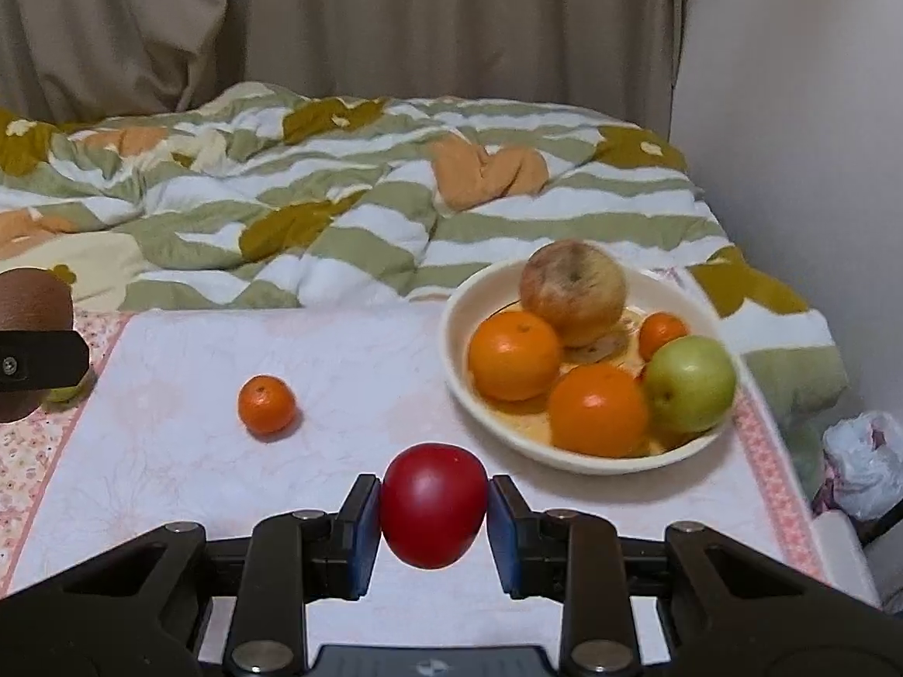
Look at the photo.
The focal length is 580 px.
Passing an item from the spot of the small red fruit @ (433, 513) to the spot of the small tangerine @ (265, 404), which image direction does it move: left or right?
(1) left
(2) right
(1)
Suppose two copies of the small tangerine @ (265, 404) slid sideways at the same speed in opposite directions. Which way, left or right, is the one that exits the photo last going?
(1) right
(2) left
(1)
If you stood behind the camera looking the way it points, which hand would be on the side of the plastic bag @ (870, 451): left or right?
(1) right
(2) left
(1)
